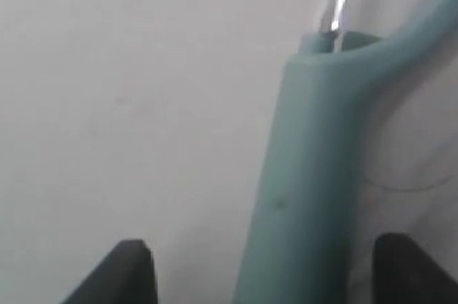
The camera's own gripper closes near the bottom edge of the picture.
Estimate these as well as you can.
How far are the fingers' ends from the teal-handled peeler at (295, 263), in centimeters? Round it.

1

